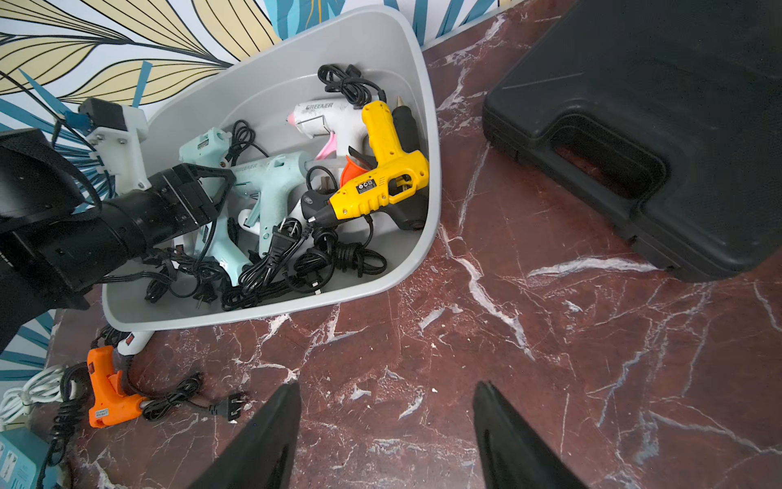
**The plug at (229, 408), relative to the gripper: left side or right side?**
left

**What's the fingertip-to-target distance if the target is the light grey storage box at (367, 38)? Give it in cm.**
About 38.8 cm straight-line.

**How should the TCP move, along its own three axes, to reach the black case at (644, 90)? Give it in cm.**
The gripper should go 21.0 cm to the right, 9.0 cm up and 18.9 cm forward.

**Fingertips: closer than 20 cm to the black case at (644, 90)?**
No.

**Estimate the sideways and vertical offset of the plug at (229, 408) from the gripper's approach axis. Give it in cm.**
To line the gripper up with the plug at (229, 408) in its own frame, it should move 19.4 cm to the left and 23.9 cm down.

